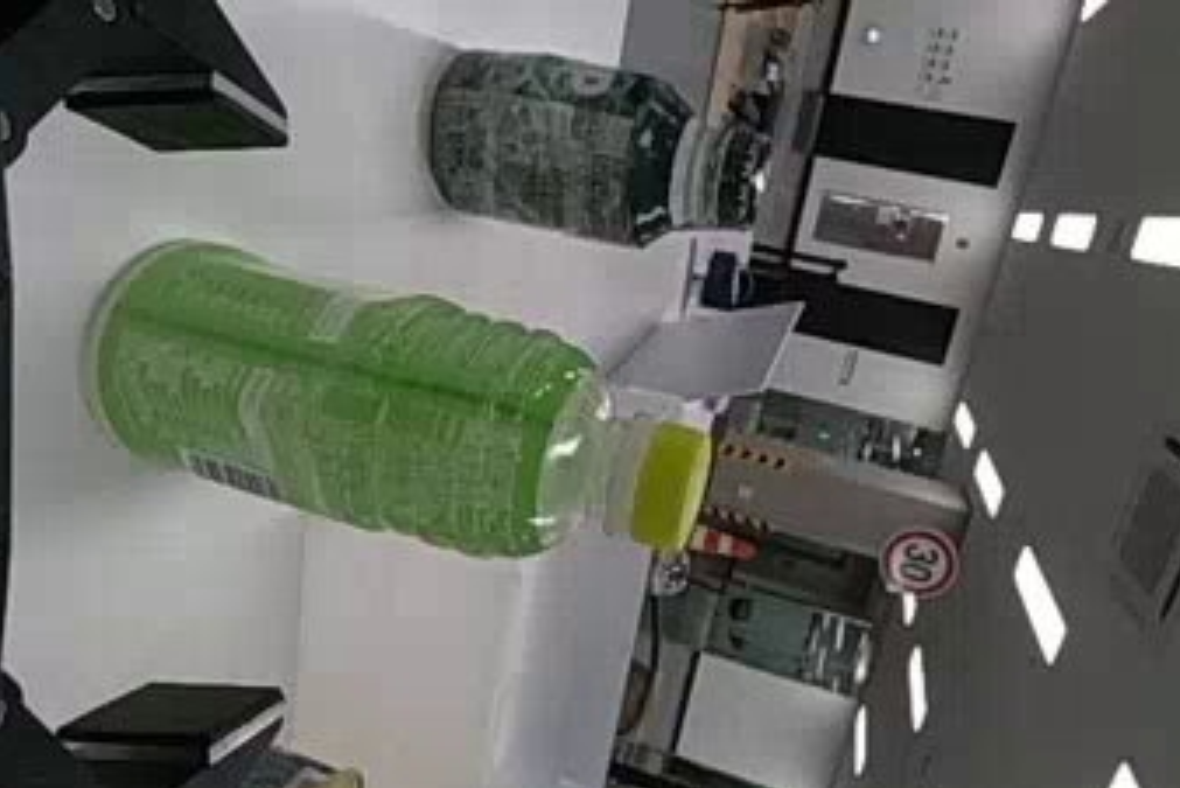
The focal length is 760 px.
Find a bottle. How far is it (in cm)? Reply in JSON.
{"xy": [407, 415], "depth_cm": 16.8}
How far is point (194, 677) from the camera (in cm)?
25.9
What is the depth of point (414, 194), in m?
0.31
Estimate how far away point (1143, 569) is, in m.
3.83
